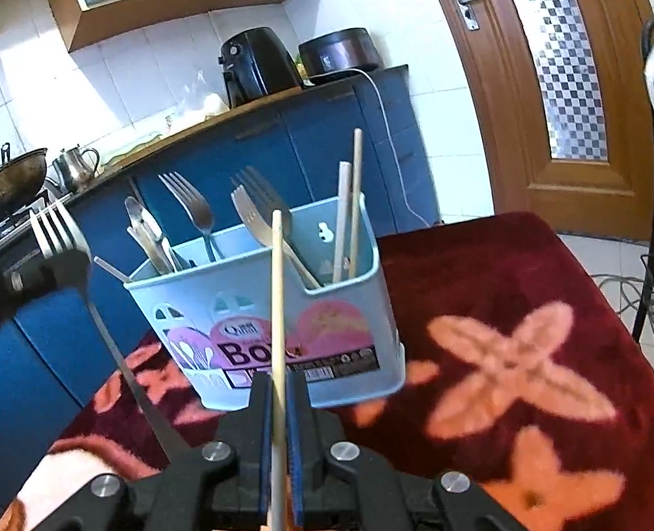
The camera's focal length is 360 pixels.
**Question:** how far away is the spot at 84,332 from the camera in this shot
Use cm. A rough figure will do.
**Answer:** 63 centimetres

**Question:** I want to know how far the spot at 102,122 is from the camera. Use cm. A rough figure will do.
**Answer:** 101 centimetres

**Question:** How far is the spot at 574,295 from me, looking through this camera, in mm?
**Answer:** 279 millimetres

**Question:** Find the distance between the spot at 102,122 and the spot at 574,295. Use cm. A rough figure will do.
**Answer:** 136 centimetres

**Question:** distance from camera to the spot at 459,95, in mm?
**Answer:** 1322 millimetres

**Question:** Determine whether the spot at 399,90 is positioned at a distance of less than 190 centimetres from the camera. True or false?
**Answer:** true

